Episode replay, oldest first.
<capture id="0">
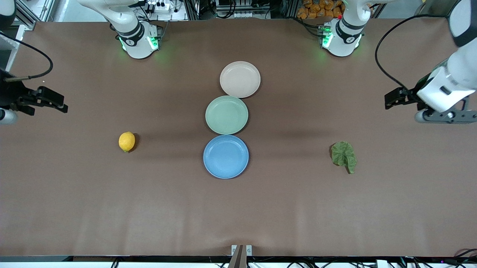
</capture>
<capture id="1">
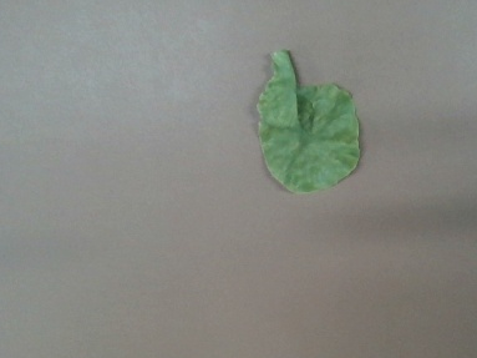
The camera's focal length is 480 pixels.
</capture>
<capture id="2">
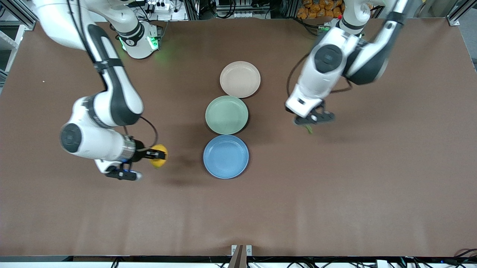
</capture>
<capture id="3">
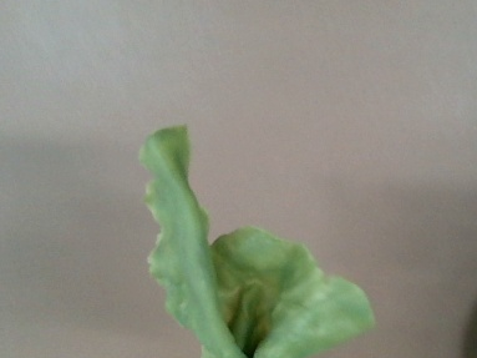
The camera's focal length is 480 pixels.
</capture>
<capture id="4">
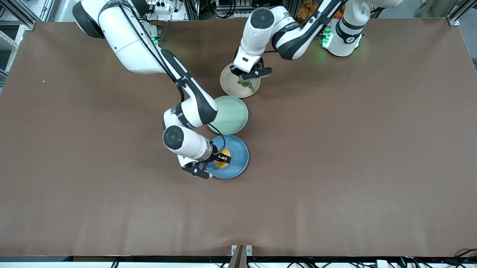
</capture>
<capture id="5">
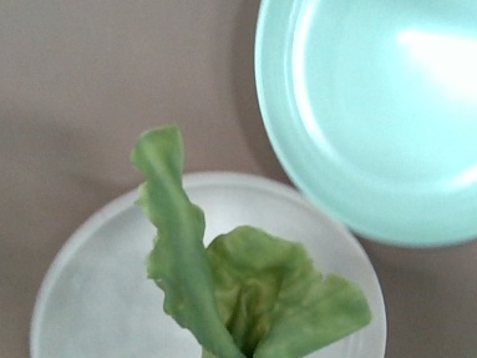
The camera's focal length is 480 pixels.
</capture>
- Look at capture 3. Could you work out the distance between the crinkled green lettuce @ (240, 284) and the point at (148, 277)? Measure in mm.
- approx 249 mm
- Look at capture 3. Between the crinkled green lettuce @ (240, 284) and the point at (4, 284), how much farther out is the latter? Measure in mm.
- Something like 253 mm.
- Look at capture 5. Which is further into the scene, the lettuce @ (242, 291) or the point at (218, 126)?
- The point at (218, 126) is the more distant one.
